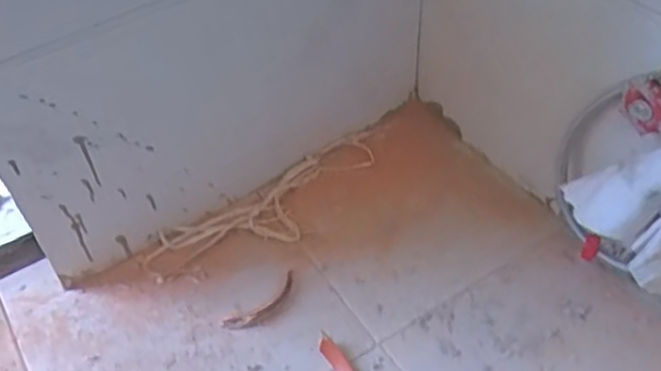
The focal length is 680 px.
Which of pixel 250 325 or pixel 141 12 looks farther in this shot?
pixel 250 325

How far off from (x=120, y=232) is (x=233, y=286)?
0.138 meters

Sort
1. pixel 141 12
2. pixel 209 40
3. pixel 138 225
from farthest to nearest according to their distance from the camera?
pixel 138 225
pixel 209 40
pixel 141 12

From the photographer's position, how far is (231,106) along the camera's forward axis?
2.459 feet

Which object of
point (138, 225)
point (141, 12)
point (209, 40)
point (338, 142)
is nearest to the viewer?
point (141, 12)

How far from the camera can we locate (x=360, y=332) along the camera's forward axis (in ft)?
2.293

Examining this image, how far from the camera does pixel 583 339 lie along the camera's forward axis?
0.679 m

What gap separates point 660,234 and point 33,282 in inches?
25.58

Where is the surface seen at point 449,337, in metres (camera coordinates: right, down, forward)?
(0.121, 0.154, 0.691)

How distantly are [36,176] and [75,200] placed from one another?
0.186 feet

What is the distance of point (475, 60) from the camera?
0.862 m

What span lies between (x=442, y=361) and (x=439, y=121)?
349 mm

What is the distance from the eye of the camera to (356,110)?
873 mm

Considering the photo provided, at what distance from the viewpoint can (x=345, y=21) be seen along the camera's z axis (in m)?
0.782

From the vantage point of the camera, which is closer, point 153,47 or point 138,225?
point 153,47

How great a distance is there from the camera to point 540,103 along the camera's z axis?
2.675ft

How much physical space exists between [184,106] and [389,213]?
27.3 centimetres

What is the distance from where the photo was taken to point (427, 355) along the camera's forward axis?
67.7 centimetres

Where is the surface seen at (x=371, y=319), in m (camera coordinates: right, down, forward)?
(0.043, 0.139, 0.710)

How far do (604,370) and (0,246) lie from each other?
2.176 feet

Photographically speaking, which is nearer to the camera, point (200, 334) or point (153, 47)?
point (153, 47)

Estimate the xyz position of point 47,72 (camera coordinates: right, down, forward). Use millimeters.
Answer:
(-241, -96, 582)

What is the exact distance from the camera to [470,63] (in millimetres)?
865
